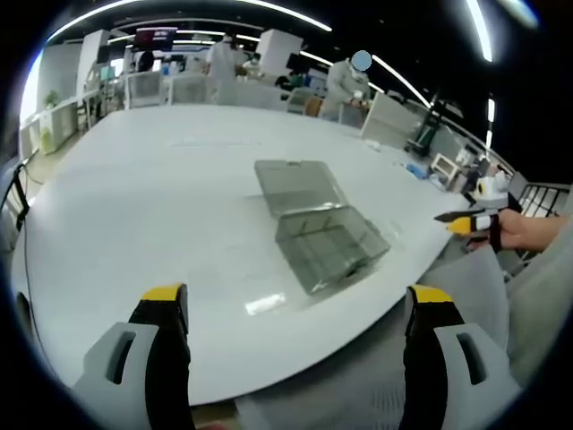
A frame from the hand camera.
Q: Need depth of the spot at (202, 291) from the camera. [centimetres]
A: 20.0
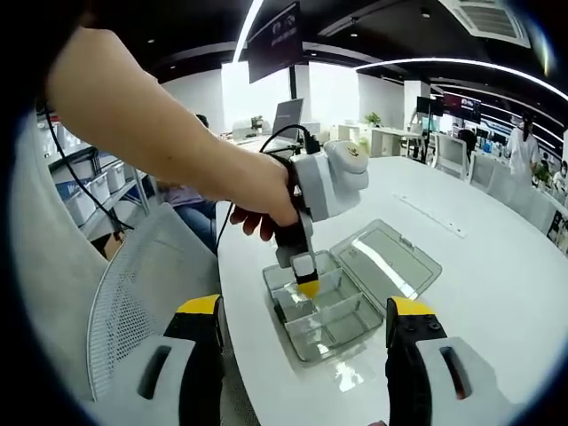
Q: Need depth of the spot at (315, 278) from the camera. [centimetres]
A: 22.4
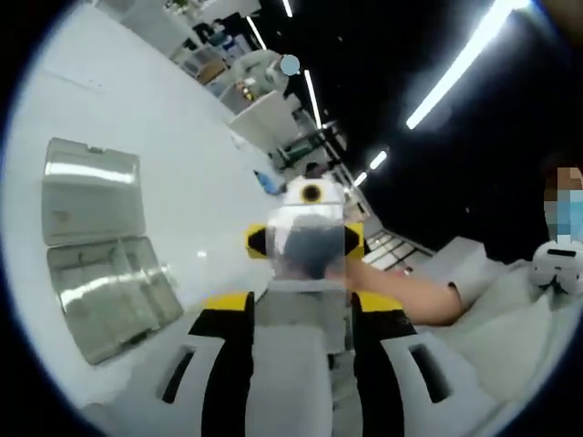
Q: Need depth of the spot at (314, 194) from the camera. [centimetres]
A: 23.7
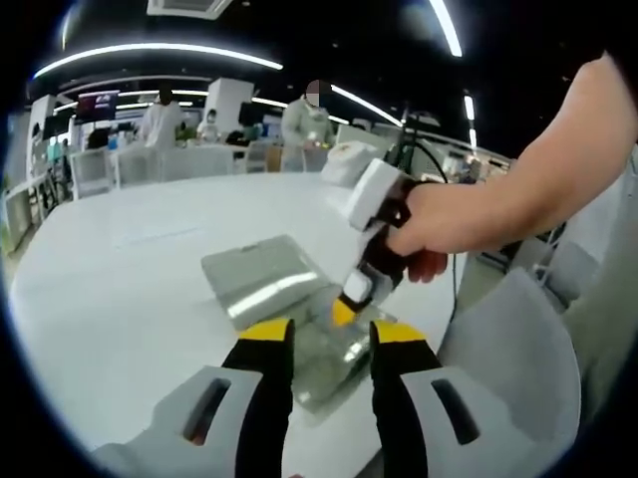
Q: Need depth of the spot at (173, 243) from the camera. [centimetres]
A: 39.1
